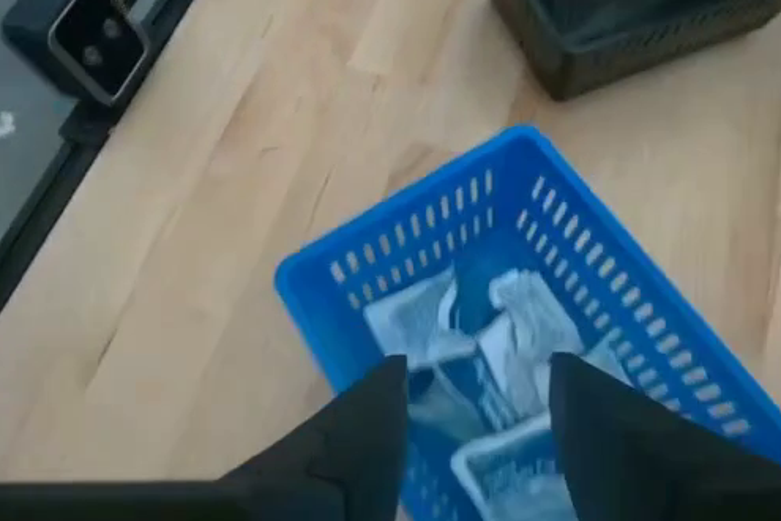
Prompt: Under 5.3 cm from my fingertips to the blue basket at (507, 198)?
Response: No

